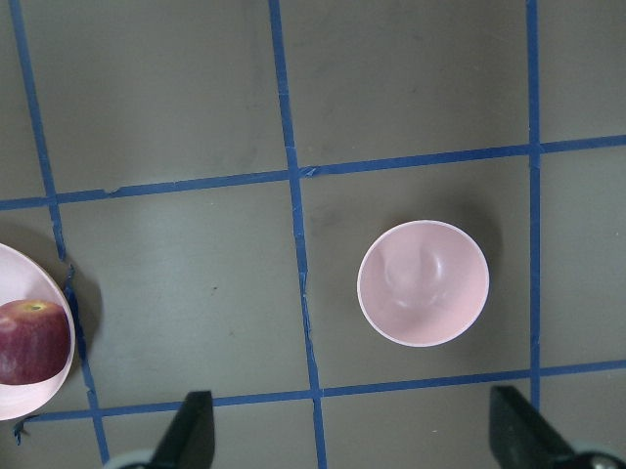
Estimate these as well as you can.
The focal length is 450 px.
Compute the depth of the point at (202,82) in camera coordinates. (in inches) Use a full sentence. The distance between the lens and the point at (202,82) is 16.9 inches.
the point at (231,321) further than 40 inches from cam
(yes/no) no
From this vantage point, how far off is the point at (566,70), in inches? Use a full sentence. In this image, the depth of the point at (566,70) is roughly 16.8 inches.
In three-dimensional space, how far apart are the point at (321,358) and the point at (536,368), in inches? Use a full sentence. Going straight from the point at (321,358) to the point at (536,368) covers 9.1 inches.
Distance, the point at (231,321) to the point at (566,70), in inches? Use a full sentence. Going straight from the point at (231,321) to the point at (566,70) covers 16.2 inches.
Measure the straight-line distance from the point at (549,138) to the point at (447,118). (in inches) Use a full sentence. Going straight from the point at (549,138) to the point at (447,118) covers 4.0 inches.
what is distance of the point at (447,118) to the camera
(in inches) Use a full sentence. The range from the camera to the point at (447,118) is 17.1 inches.
